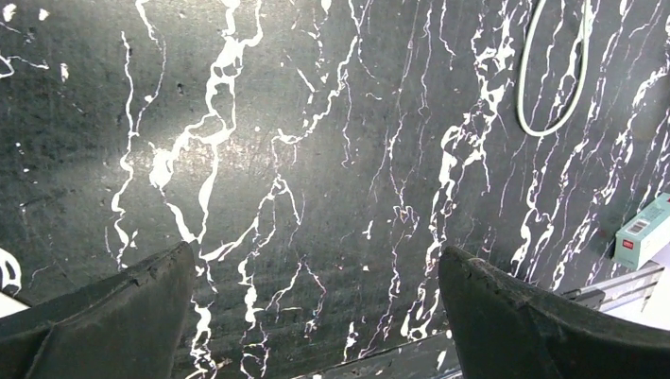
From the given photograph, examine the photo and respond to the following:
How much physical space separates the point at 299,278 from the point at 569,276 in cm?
41.8

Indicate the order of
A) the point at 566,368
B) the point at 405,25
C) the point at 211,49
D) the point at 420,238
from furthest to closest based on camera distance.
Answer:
1. the point at 420,238
2. the point at 405,25
3. the point at 211,49
4. the point at 566,368

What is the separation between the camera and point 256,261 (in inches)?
10.74

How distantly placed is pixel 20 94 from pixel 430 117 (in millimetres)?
249

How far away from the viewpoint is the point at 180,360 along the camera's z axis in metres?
0.268

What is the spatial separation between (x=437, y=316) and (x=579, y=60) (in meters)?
0.276

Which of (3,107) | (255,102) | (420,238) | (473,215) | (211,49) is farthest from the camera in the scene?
(473,215)

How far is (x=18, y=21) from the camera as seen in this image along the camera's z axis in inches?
6.54

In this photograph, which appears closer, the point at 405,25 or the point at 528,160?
the point at 405,25

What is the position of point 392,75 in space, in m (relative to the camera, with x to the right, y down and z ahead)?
(0.039, -0.077, 0.277)

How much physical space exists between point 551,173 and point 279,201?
12.00 inches

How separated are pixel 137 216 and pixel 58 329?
163 mm

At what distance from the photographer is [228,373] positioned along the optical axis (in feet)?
0.967

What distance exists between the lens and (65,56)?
179 mm

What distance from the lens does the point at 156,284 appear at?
0.363 feet

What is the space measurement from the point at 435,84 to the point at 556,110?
163 mm

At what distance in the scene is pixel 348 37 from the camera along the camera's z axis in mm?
250

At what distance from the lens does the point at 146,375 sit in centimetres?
10.5

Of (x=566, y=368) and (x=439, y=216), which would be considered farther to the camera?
(x=439, y=216)

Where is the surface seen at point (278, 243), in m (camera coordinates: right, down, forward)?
(-0.039, 0.037, 0.276)

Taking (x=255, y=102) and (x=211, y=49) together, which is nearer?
(x=211, y=49)

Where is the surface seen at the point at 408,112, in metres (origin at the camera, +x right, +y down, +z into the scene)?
(0.053, -0.055, 0.296)

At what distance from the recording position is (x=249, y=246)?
10.43 inches
